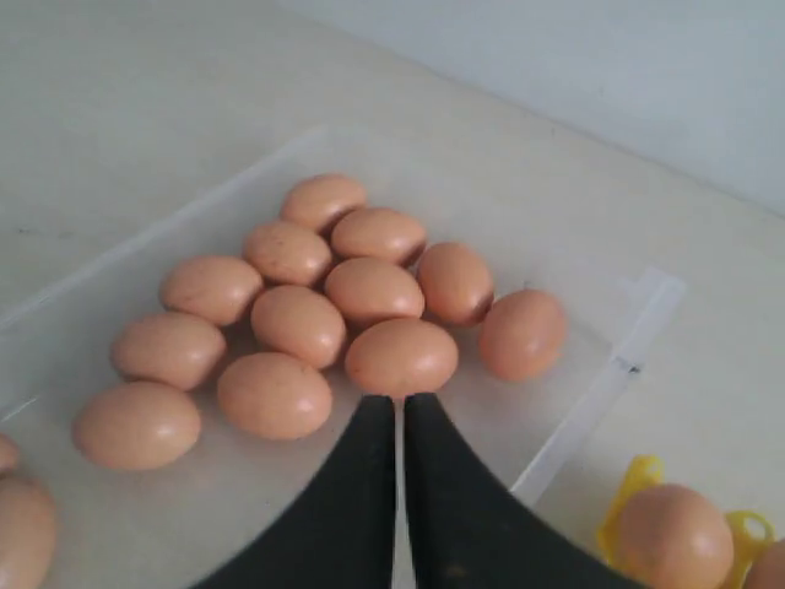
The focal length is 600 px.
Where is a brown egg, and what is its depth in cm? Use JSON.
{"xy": [274, 395], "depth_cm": 28.4}
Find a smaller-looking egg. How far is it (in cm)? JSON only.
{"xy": [372, 288], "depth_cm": 33.0}
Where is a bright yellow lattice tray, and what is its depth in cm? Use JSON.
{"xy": [635, 475], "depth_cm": 8.5}
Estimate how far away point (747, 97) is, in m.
0.411
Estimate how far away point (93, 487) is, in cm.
30.2
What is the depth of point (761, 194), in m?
0.444
